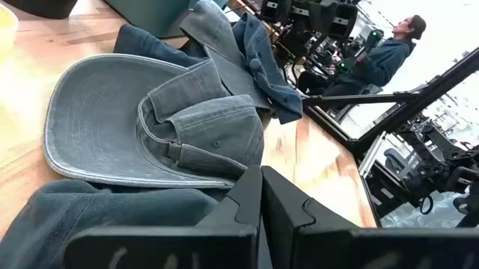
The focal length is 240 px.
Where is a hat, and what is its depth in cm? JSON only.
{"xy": [150, 128], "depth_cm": 25.5}
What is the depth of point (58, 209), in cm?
12.5
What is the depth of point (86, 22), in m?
0.345
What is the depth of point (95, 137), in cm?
22.5
